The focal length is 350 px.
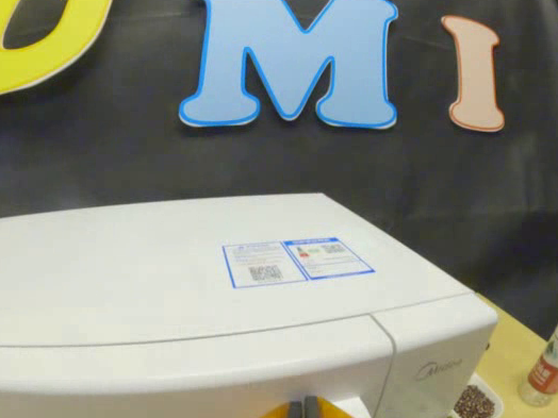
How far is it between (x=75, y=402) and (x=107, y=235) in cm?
18.3

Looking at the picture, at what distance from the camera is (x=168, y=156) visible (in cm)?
47.9

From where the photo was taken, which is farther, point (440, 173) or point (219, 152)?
point (440, 173)

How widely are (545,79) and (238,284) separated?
93.7cm

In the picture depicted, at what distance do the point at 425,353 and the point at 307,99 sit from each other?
46.7cm

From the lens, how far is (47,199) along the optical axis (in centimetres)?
42.7

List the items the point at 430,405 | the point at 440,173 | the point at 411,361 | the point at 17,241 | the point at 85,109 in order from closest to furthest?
the point at 411,361 → the point at 430,405 → the point at 17,241 → the point at 85,109 → the point at 440,173

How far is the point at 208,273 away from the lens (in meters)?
0.201

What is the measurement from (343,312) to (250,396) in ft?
0.221

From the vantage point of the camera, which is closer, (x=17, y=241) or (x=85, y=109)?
(x=17, y=241)

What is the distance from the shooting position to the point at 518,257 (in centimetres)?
66.1

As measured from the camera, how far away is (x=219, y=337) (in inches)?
5.49

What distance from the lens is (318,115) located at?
0.526 meters

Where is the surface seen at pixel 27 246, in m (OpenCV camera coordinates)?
(-0.219, 0.027, 0.235)

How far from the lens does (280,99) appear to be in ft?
1.658

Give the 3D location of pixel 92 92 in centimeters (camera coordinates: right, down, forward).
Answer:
(-27.2, -20.4, 41.9)

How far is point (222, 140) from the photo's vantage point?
497 mm

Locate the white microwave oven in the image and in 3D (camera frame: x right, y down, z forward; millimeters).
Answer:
[150,344], at (-58, 65, 131)
